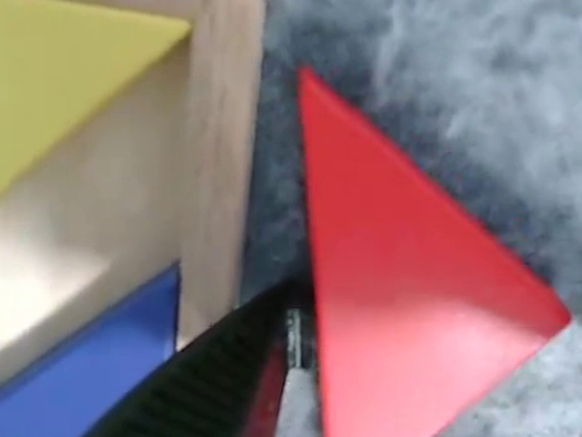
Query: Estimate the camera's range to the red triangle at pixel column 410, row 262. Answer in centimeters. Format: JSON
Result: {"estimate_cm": 10.1}
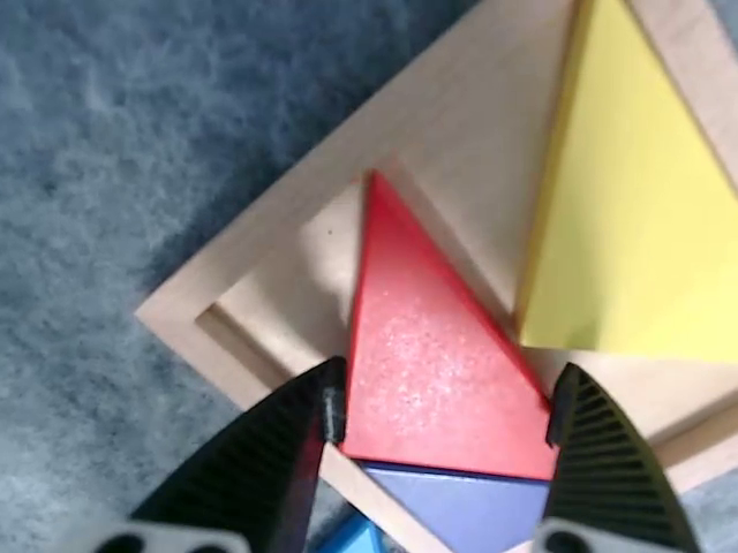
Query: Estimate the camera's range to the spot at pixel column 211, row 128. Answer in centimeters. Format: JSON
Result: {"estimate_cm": 10.5}
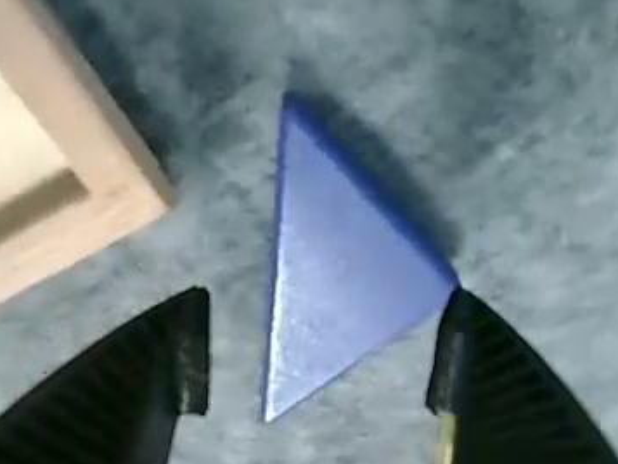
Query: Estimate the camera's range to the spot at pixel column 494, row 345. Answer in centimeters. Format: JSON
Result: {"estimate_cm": 11.0}
